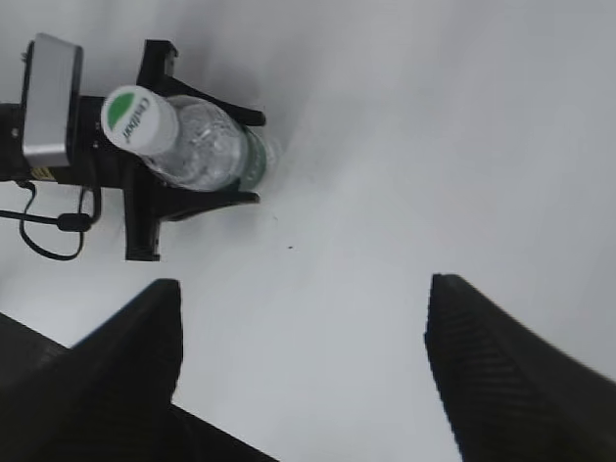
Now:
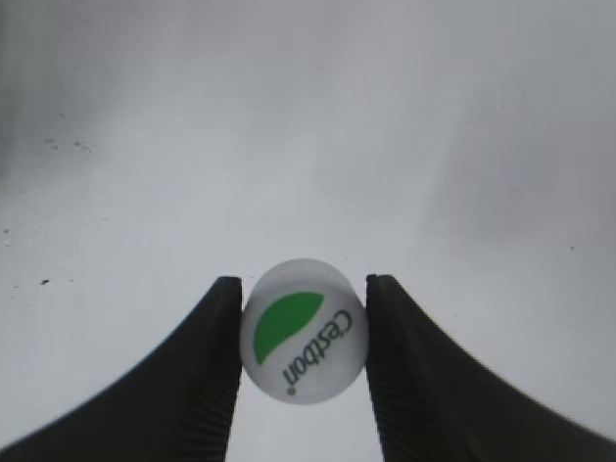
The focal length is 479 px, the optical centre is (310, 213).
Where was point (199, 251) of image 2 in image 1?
[370, 241]
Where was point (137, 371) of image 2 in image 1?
on the gripper
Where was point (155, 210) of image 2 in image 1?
[352, 217]
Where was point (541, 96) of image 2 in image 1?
[548, 198]
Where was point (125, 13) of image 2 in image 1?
[361, 125]
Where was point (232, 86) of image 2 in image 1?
[405, 167]
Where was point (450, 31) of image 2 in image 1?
[511, 163]
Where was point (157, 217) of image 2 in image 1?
[352, 221]
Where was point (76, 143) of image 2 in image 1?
[319, 178]
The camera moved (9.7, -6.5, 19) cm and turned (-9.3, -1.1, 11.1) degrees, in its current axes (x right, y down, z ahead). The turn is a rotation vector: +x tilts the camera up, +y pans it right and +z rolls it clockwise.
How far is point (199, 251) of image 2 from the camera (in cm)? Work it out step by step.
Match in image 1: (370, 241)
Lens distortion: small
With the camera's turn undone = (370, 241) rotated by (9.3, 1.1, -11.1) degrees = (376, 150)
Shift in x = 376 - 199 = 177 px
Pixels from centre = 376 - 310 = 66 px
Depth = (focal length * move right - pixels from centre * move ahead) / shift = (479 * 9.7 - 66 * 19) / 177 = (4646.3 - 1254) / 177 = 3392.3 / 177 = 19.2 cm
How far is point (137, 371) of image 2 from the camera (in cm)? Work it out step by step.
Match in image 1: it moves with the camera, so can't triangulate
Depth by eye: about 7.9 cm
